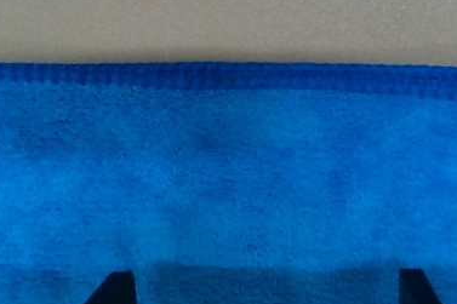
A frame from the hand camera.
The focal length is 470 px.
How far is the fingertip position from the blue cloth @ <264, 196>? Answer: roughly 37 mm
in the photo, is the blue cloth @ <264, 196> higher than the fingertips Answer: yes
